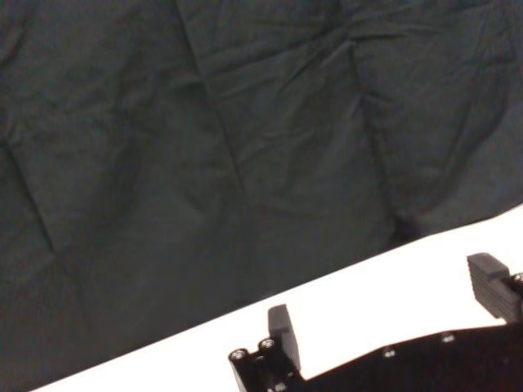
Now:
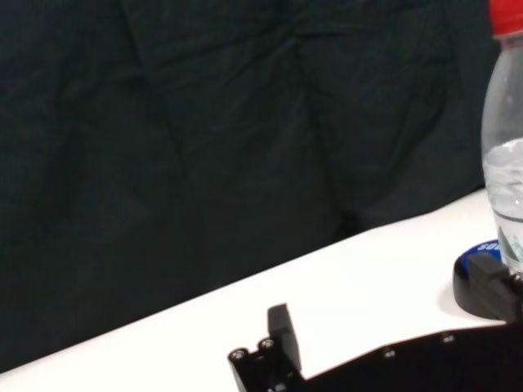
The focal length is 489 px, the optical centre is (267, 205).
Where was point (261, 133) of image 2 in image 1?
[314, 138]
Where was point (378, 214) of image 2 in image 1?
[435, 220]
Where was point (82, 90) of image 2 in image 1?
[139, 98]
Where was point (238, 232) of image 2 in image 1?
[291, 239]
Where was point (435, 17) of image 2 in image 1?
[495, 16]
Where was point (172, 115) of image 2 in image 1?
[226, 122]
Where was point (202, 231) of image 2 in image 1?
[255, 238]
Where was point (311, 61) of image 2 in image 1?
[366, 64]
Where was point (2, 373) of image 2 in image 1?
[59, 381]
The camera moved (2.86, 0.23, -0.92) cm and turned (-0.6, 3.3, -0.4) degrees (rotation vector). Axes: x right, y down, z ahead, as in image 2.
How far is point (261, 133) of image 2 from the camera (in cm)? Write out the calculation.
Match in image 1: (314, 138)
Lens distortion: small
Without the rotation = (314, 138) rotated by (0.6, -3.3, 0.4) degrees = (286, 133)
Shift in x = 286 − 261 = 25 px
Pixels from centre = 286 − 267 = 19 px
Depth = (focal length × move right − pixels from centre × move ahead) ÷ shift = (489 × 2.86 − 19 × (-0.92)) ÷ 25 = (1398.54 − (-17.48)) ÷ 25 = 1416.02 ÷ 25 = 56.6 cm
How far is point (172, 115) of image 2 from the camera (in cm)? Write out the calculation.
Match in image 1: (226, 122)
Lens distortion: small
Without the rotation = (226, 122) rotated by (0.6, -3.3, 0.4) degrees = (198, 116)
Shift in x = 198 − 172 = 26 px
Pixels from centre = 198 − 267 = -69 px
Depth = (focal length × move right − pixels from centre × move ahead) ÷ shift = (489 × 2.86 − (-69) × (-0.92)) ÷ 26 = (1398.54 − 63.48) ÷ 26 = 1335.06 ÷ 26 = 51.3 cm
